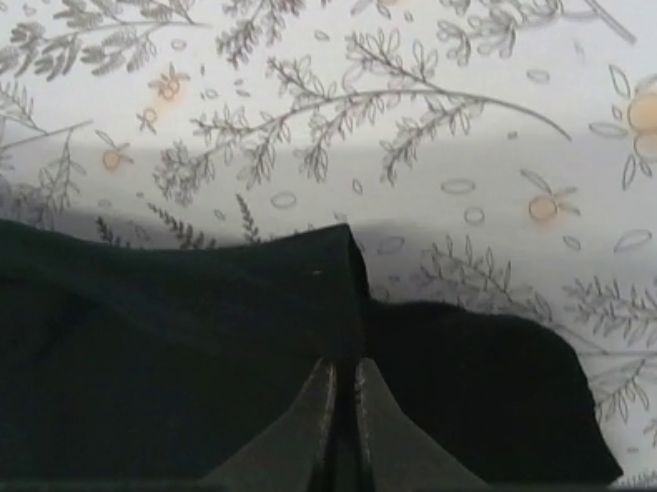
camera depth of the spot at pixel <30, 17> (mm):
290
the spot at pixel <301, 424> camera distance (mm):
101
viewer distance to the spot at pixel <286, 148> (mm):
247
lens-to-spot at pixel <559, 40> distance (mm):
204
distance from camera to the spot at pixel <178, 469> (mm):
260
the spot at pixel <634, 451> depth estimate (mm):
207
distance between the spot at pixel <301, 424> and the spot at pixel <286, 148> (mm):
160
